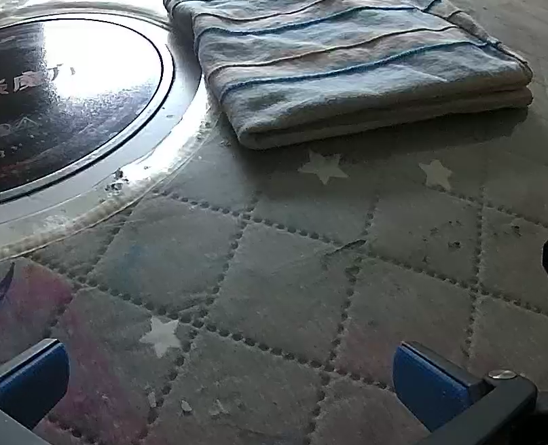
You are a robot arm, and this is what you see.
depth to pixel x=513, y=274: 0.208 meters.
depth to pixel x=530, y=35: 0.411 meters.
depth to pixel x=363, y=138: 0.269 meters.
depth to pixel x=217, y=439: 0.151 meters.
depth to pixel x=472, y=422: 0.079 meters.
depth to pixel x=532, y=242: 0.222 meters.
